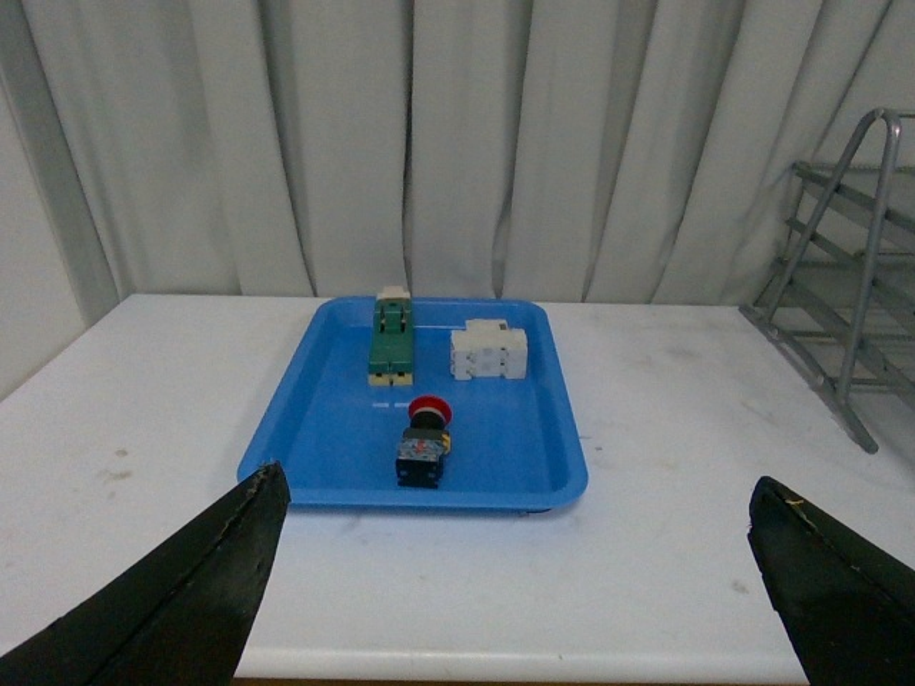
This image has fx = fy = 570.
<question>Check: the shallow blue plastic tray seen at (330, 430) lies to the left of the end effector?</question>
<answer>Yes.</answer>
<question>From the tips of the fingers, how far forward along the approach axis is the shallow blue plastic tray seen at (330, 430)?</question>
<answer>About 337 millimetres, forward only.</answer>
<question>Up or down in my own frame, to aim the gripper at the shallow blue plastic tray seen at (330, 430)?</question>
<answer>Move the gripper down.</answer>
